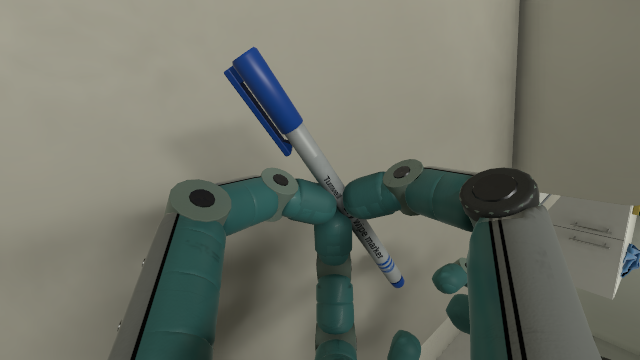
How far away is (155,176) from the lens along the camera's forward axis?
15.9cm

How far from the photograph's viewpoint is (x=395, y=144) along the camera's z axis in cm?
28.3

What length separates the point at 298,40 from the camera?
0.20 m

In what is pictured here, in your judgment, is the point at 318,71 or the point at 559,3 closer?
the point at 318,71

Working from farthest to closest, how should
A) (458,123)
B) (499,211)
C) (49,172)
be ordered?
(458,123) > (49,172) > (499,211)

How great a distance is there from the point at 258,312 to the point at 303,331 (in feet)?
0.19

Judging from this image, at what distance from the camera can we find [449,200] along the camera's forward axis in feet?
0.26

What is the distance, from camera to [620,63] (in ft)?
1.14

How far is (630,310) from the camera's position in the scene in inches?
72.20

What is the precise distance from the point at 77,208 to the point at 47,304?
0.05 meters

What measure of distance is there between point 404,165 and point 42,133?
17.1cm

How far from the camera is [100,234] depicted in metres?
0.15

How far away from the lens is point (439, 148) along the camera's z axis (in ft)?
1.09

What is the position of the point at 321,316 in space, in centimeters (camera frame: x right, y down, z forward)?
(0.1, 6.2, 11.9)

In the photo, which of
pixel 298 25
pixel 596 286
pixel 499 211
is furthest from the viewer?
pixel 596 286

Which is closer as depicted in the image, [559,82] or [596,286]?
[559,82]

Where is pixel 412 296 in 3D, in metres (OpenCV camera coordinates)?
(0.122, 0.153, 0.348)

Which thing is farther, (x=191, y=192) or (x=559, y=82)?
(x=559, y=82)

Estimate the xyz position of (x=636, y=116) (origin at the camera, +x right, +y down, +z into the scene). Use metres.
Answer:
(0.418, -0.084, 0.349)

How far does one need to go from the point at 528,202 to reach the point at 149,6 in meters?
0.19

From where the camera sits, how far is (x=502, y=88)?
412 millimetres

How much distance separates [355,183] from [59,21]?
16.0 cm

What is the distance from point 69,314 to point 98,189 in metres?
0.07
